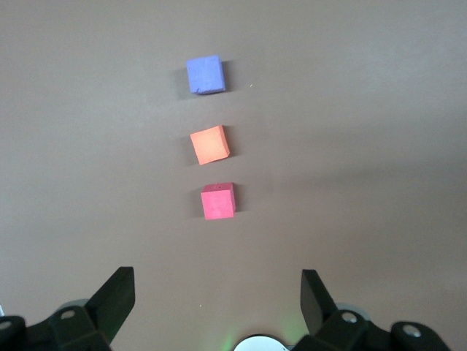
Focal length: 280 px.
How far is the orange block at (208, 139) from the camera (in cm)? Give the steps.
True span ≈ 6.1 cm
Opposite edges: (205, 129), (215, 160)
Span in pixels = √((215 - 205)² + (160 - 129)²) = 33 px
Depth = focal length × true span / span in pixels = 280 × 6.1 / 33 = 51.8 cm
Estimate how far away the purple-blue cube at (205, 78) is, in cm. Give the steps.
True span ≈ 6.4 cm
Opposite edges: (202, 57), (208, 93)
Span in pixels = √((208 - 202)² + (93 - 57)²) = 36 px
Depth = focal length × true span / span in pixels = 280 × 6.4 / 36 = 49.8 cm
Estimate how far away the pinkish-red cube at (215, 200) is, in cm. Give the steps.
True span ≈ 6.6 cm
Opposite edges: (202, 202), (234, 199)
Span in pixels = √((234 - 202)² + (202 - 199)²) = 32 px
Depth = focal length × true span / span in pixels = 280 × 6.6 / 32 = 57.8 cm
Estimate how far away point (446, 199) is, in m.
0.606
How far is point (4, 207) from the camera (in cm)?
66.3
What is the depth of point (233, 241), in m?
0.654
